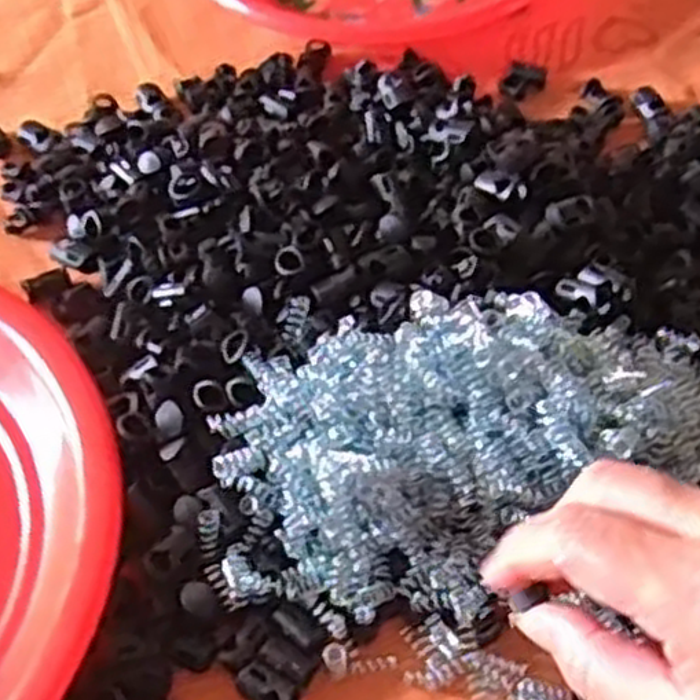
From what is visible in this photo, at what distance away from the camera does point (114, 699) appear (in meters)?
0.306

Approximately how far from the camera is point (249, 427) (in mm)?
344

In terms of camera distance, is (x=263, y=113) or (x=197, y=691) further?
(x=263, y=113)

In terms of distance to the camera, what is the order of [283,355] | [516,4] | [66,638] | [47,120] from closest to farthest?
1. [66,638]
2. [283,355]
3. [47,120]
4. [516,4]

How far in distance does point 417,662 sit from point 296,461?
0.080m

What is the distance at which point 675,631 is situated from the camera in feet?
0.796

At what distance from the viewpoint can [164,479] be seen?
0.352 m

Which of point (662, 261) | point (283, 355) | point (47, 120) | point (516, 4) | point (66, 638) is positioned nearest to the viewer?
point (66, 638)

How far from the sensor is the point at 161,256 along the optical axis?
404 millimetres

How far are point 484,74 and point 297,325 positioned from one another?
0.213 meters

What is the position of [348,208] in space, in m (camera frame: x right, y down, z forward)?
(0.000, -0.058, 0.413)

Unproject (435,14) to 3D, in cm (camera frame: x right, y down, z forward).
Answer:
(4.5, -17.6, 53.2)

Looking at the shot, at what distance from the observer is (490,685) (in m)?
0.324

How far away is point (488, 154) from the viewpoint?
430 mm

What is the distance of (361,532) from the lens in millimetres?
331

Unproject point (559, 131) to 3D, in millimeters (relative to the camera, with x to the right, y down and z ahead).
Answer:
(100, -104, 476)

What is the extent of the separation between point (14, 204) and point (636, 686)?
13.35 inches

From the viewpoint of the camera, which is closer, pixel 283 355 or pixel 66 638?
pixel 66 638

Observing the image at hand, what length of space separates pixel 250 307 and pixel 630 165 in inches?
7.59

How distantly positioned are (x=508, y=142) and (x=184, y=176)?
13.9 cm

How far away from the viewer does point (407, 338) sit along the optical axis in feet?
1.131

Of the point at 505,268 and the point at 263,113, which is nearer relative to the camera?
the point at 505,268

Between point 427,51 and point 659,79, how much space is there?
12.0cm
